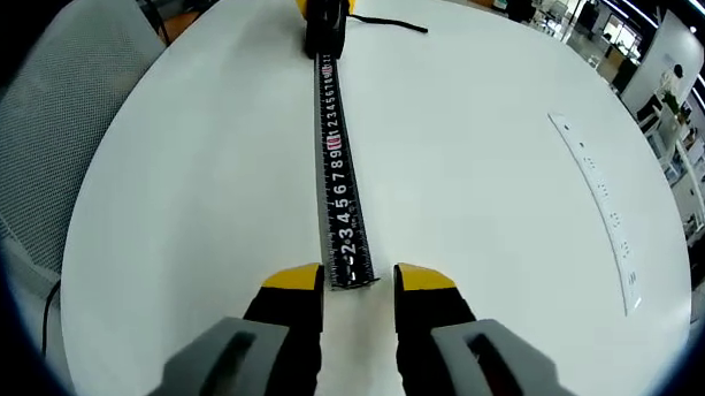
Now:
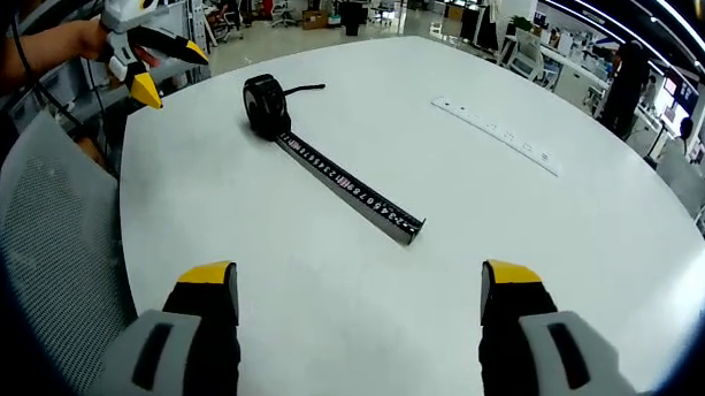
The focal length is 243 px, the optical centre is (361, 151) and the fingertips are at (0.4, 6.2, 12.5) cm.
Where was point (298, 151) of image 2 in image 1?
[324, 79]
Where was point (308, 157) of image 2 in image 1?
[327, 90]
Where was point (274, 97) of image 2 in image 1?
[326, 2]
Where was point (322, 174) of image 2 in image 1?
[322, 117]
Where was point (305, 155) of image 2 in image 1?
[325, 87]
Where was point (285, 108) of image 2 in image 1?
[342, 25]
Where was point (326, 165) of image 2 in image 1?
[335, 109]
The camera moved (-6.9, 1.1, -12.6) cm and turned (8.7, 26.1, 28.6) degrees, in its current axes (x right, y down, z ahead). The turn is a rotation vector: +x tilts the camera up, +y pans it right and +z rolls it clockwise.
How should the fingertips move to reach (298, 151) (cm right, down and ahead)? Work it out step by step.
In image 1: (324, 79)
Lens distortion: small
Corrected for the turn = (324, 79) rotated by (-8.7, -26.1, -28.6) degrees = (171, 168)
Shift in x = 171 - 298 = -127 px
Pixels from centre = 171 - 361 = -190 px
Depth = (focal length * move right - pixels from centre * move ahead) / shift = (243 * (-6.9) - (-190) * (-12.6)) / (-127) = (-1676.7 - 2394) / (-127) = -4070.7 / (-127) = 32.1 cm
Right of the camera: about -8.5 cm
Down from the camera: about 0.0 cm
Offset = (right, down, depth) - fingertips = (-8.5, 0.0, 32.1) - (0.4, 6.2, 12.5) = (-8.9, -6.2, 19.6) cm
Between the fingers? no
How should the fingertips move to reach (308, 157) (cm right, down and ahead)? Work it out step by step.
In image 1: (327, 90)
Lens distortion: small
Corrected for the turn = (327, 90) rotated by (-8.7, -26.1, -28.6) degrees = (181, 177)
Shift in x = 181 - 308 = -127 px
Pixels from centre = 181 - 361 = -180 px
Depth = (focal length * move right - pixels from centre * move ahead) / shift = (243 * (-6.9) - (-180) * (-12.6)) / (-127) = (-1676.7 - 2268) / (-127) = -3944.7 / (-127) = 31.1 cm
Right of the camera = (x - centre x) * depth / focal length = (308 - 361) * 31.1 / 243 = -6.8 cm
Down from the camera = (y - centre y) * depth / focal length = (157 - 151) * 31.1 / 243 = 0.8 cm
Offset = (right, down, depth) - fingertips = (-6.8, 0.8, 31.1) - (0.4, 6.2, 12.5) = (-7.2, -5.4, 18.6) cm
Between the fingers? no
